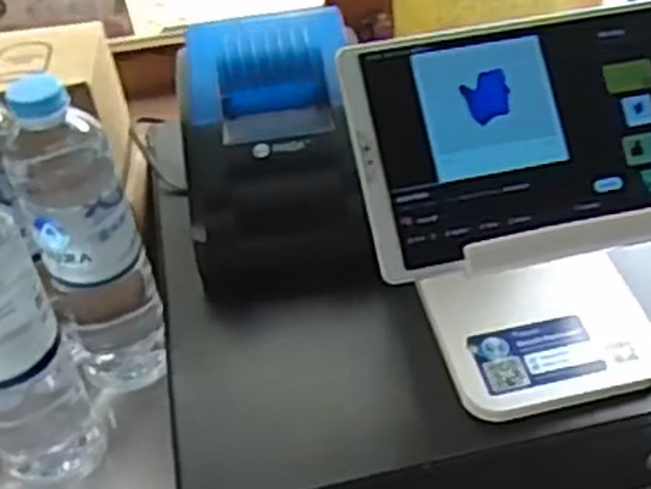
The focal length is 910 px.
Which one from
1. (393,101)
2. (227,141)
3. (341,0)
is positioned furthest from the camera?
(341,0)

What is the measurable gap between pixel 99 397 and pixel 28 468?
0.07 m

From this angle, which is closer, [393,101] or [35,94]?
[393,101]

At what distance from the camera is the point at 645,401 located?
0.50 meters

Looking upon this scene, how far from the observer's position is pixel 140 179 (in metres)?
0.68

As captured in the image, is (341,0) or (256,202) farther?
(341,0)

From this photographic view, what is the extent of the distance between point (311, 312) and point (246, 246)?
5.9 cm

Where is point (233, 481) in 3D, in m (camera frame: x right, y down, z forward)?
(-0.049, 0.127, 0.493)

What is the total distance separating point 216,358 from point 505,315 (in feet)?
0.58

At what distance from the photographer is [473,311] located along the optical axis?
53.9 cm

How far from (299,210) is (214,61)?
0.12 meters

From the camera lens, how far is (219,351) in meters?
0.56

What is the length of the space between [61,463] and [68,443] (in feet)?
0.04

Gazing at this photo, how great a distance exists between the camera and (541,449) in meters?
0.50

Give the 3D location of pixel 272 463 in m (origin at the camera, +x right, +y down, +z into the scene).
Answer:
(-0.029, 0.120, 0.499)

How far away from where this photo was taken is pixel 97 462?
61.1cm

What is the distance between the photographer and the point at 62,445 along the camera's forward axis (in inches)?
24.04

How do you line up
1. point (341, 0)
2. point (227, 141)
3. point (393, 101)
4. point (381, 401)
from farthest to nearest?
point (341, 0) > point (227, 141) > point (381, 401) > point (393, 101)

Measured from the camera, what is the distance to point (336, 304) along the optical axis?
1.907 feet

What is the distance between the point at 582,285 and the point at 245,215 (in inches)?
8.34

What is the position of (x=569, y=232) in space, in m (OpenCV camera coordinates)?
(0.123, -0.006, 0.450)

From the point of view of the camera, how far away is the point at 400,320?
0.56 m
